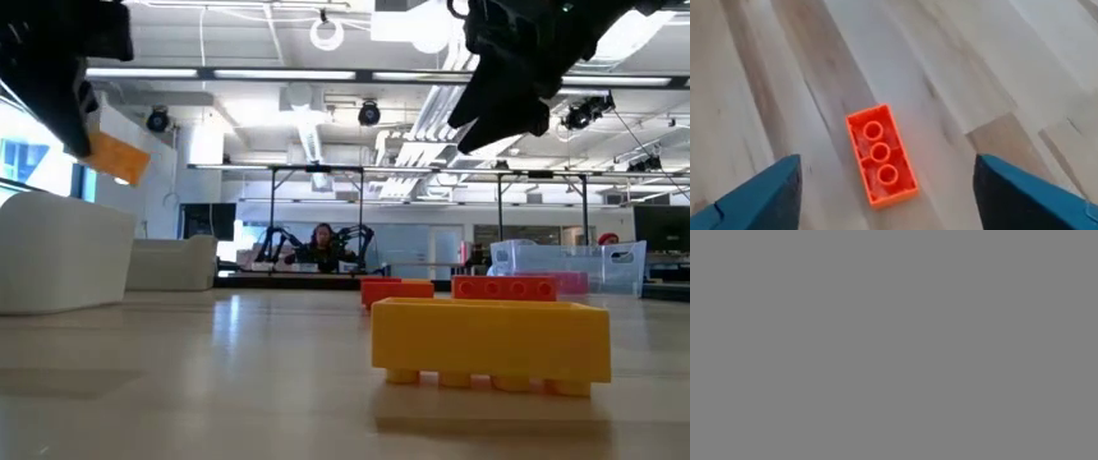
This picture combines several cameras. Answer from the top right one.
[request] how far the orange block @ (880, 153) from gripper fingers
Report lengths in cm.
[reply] 15.4 centimeters, roughly.
